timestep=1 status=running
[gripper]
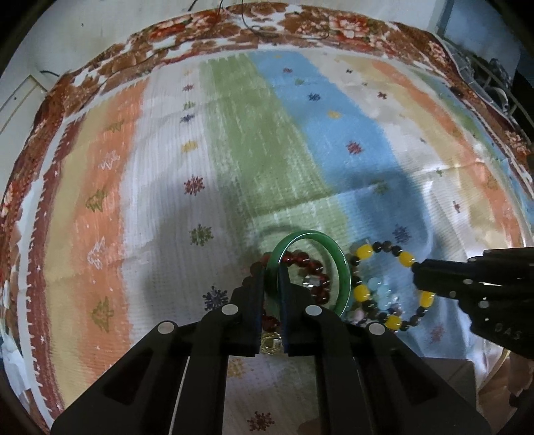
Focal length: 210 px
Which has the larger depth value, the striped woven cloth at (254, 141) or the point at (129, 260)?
It's the striped woven cloth at (254, 141).
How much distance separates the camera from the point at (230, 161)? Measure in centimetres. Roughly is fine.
Approximately 21 centimeters.
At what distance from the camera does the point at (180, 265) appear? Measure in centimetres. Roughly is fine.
Close to 16 centimeters.
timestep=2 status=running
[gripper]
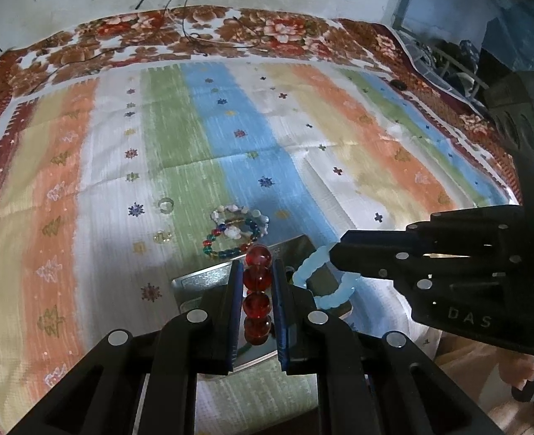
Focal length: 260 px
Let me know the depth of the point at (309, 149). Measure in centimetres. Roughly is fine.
The point at (309, 149) sits about 44 centimeters away.
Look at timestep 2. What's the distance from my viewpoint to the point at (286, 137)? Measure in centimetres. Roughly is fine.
It's roughly 45 centimeters from the lens.
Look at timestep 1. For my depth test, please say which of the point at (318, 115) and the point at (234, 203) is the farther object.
the point at (318, 115)
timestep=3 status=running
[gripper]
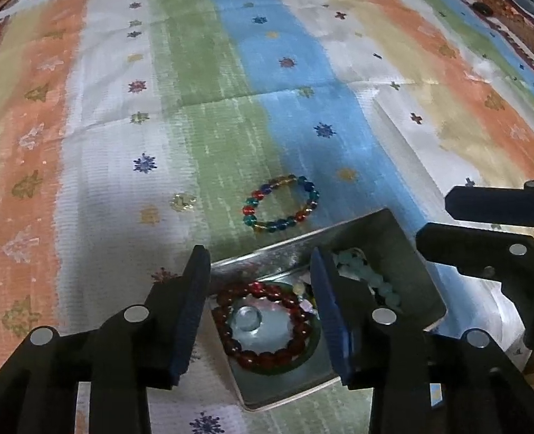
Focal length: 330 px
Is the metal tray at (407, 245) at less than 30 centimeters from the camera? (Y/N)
Y.
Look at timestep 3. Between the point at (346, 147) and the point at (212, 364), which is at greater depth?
The point at (346, 147), by depth.
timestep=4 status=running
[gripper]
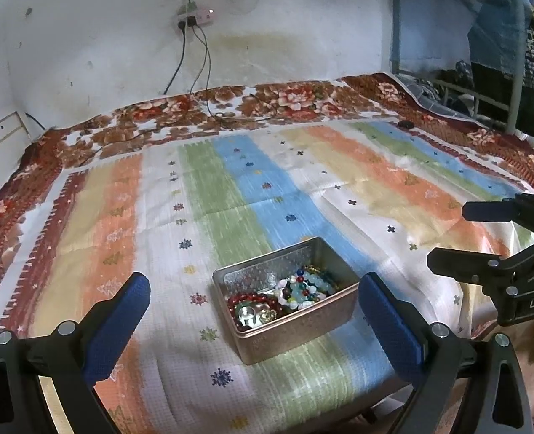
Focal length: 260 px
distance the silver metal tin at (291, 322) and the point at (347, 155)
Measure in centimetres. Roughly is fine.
Around 55 centimeters, point to point.
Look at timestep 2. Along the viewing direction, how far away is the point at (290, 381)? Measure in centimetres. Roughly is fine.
Estimated at 22 centimeters.
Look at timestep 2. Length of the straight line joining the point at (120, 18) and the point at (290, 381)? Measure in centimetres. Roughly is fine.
Looks like 118 centimeters.
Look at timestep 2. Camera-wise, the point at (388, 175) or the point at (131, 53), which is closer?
The nearer one is the point at (388, 175).
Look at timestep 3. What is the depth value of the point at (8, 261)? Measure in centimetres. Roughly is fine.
Around 22 centimeters.
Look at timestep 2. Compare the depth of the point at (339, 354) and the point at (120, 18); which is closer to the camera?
The closer one is the point at (339, 354).
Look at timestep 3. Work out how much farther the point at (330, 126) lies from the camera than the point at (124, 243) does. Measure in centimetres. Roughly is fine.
It's 9 centimeters farther away.
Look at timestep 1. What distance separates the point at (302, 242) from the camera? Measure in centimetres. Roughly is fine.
Estimated at 18 centimeters.
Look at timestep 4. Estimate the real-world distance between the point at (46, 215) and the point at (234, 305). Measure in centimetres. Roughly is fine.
Estimated: 54 centimeters.
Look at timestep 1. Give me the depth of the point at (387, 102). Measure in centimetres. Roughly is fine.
It's 28 centimeters away.
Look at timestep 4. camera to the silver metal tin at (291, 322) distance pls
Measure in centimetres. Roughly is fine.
Looks like 23 centimeters.
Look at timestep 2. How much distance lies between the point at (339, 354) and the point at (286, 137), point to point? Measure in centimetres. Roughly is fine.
Straight line: 42 centimeters.
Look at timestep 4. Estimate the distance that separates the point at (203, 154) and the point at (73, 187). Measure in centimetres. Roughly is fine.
They're about 39 centimeters apart.
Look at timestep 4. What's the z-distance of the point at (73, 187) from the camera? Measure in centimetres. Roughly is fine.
It's roughly 57 centimeters from the lens.
